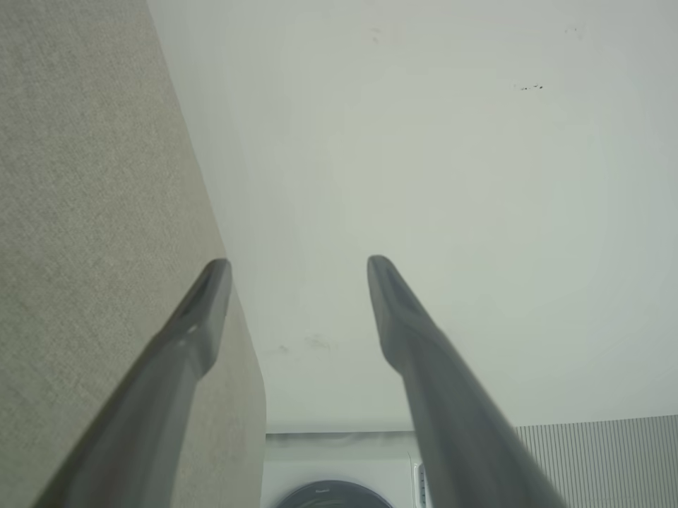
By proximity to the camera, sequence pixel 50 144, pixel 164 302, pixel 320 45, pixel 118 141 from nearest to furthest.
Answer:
pixel 50 144
pixel 118 141
pixel 164 302
pixel 320 45

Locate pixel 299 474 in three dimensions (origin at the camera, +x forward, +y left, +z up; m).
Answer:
(1.160, 0.132, -0.735)

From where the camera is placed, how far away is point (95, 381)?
19.5 cm

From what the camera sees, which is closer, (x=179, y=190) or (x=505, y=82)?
(x=179, y=190)

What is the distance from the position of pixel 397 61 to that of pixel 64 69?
47.4cm

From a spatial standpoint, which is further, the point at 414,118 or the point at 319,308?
the point at 319,308

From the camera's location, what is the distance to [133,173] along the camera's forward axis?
245 millimetres

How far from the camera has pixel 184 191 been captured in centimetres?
33.9

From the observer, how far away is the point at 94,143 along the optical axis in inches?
8.02

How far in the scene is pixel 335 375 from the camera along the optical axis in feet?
3.495

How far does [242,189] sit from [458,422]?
64.0 cm

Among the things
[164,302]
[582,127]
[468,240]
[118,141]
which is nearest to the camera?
[118,141]

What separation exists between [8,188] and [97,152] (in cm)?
7.0

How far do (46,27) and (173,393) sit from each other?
221 millimetres

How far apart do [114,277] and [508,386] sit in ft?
3.958

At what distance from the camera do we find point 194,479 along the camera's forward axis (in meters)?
0.314

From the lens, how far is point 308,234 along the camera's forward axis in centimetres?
72.8

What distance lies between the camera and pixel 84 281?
0.622ft

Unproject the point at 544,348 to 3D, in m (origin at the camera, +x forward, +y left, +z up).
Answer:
(1.036, -0.587, -0.270)

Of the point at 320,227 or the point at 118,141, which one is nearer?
the point at 118,141

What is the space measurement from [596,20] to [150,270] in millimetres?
700

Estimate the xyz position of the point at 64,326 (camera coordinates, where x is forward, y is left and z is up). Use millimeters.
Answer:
(174, 147, -39)

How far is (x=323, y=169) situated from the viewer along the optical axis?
637 millimetres
